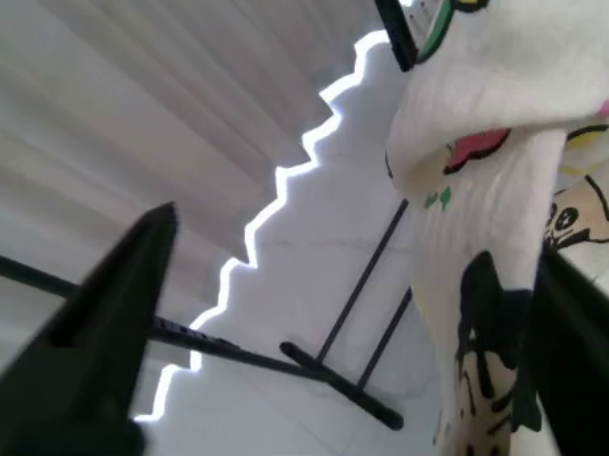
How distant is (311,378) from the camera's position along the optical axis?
1158mm

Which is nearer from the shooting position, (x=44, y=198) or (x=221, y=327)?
(x=44, y=198)

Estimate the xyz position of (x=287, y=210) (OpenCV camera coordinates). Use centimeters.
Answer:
(-5.7, -5.6, 140.2)

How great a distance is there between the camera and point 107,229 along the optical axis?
3.484ft

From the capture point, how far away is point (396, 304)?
1168 mm

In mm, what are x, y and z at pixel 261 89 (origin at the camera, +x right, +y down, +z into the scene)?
(-133, -424, 1305)

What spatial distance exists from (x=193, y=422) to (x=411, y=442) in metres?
0.607

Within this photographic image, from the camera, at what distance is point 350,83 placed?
1544 mm

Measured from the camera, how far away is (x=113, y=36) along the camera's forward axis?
3.031 feet

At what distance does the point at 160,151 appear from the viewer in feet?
3.637

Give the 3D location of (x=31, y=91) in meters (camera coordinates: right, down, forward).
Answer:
(-0.551, -0.275, 0.838)

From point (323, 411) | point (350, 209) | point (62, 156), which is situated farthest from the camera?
point (350, 209)

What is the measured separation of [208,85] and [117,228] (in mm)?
452

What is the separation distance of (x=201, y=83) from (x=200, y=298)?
0.646 metres

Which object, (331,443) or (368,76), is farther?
(368,76)

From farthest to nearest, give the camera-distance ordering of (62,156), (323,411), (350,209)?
(350,209) → (323,411) → (62,156)

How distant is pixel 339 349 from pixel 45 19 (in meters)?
1.020

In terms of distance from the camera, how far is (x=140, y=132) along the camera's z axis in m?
1.050

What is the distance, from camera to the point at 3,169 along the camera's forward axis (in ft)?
2.777

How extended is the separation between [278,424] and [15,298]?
715 millimetres

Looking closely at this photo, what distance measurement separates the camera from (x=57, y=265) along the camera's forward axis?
0.993 m

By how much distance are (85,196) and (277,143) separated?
0.639 meters

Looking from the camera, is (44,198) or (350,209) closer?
(44,198)
